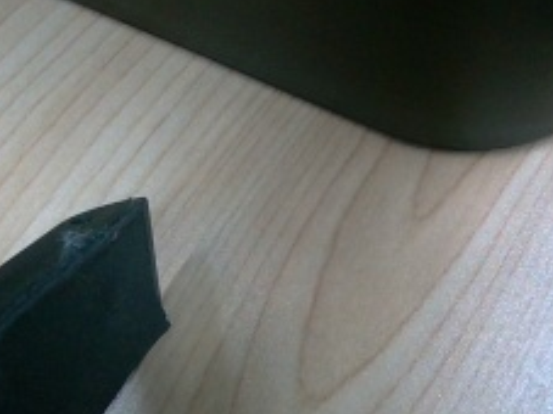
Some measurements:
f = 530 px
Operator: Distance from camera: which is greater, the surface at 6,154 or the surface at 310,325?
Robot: surface at 6,154
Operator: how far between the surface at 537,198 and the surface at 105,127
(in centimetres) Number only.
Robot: 9.1
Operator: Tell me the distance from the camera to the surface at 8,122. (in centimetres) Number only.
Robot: 12.4
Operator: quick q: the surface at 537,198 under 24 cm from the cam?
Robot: yes
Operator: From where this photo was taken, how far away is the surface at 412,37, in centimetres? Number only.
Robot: 7.9
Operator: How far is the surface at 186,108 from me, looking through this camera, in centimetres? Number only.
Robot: 11.9
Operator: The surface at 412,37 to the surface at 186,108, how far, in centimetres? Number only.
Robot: 5.7
